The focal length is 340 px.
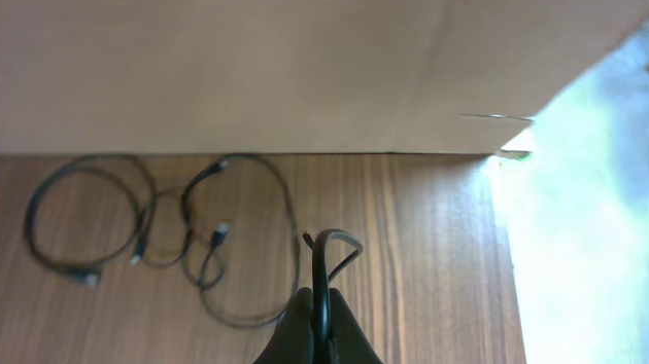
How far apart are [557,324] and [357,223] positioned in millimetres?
1114

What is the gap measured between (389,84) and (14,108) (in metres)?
0.40

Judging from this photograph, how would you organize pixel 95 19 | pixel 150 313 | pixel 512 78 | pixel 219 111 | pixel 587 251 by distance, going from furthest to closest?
pixel 587 251 → pixel 150 313 → pixel 219 111 → pixel 512 78 → pixel 95 19

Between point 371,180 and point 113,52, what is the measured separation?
322 mm

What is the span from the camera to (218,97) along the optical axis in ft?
1.09

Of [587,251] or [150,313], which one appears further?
[587,251]

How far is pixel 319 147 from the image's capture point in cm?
45.1

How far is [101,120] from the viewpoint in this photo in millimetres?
384

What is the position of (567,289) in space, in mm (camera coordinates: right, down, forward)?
(855, 379, 1176)

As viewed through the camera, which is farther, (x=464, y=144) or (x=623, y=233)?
(x=623, y=233)

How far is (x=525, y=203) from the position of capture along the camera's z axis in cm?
127.5

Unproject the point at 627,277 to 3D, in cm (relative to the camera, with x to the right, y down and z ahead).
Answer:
(107.2, 33.6, 118.4)

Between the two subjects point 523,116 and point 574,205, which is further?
point 574,205

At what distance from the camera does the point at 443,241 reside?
1.422 feet

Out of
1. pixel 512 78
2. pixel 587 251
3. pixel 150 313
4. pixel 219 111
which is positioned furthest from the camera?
pixel 587 251

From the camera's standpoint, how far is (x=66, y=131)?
0.41 meters

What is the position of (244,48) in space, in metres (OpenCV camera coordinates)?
(-0.063, -0.106, 0.263)

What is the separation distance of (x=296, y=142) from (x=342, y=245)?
0.15 metres

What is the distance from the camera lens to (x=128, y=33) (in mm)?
246

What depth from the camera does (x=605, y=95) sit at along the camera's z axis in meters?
1.40

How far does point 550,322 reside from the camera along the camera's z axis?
3.752 feet

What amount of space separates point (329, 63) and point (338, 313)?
240mm

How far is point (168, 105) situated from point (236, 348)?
11.65 inches
